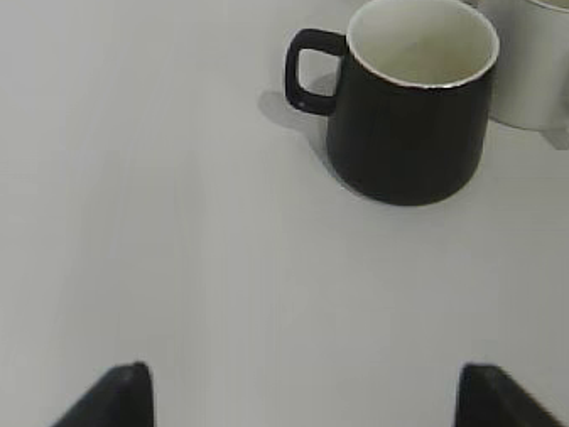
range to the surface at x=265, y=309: 16.2 inches
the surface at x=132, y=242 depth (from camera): 17.2 inches
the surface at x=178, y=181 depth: 18.4 inches
